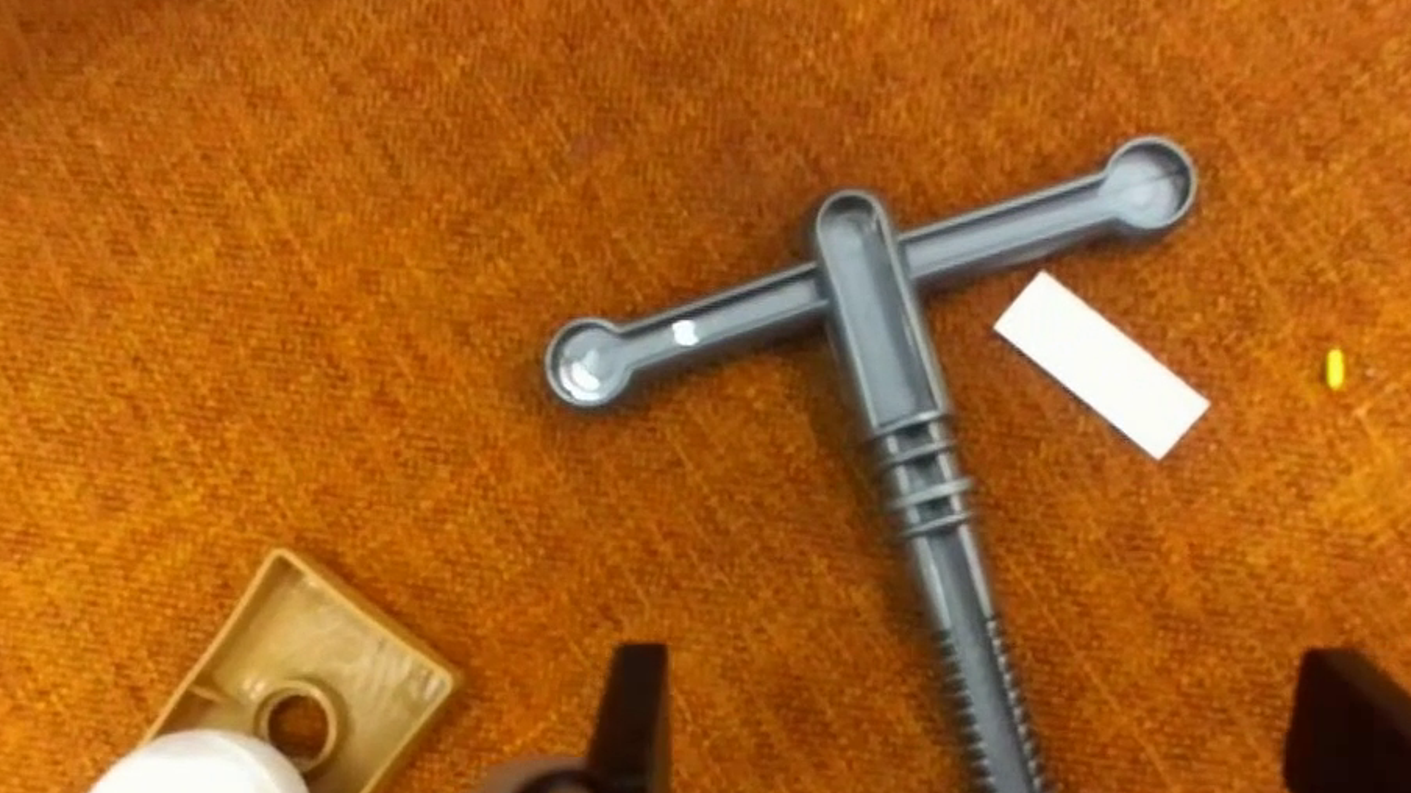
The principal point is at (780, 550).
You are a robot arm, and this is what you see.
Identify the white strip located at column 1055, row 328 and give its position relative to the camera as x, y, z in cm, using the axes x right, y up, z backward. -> [4.7, 3.8, -19.5]
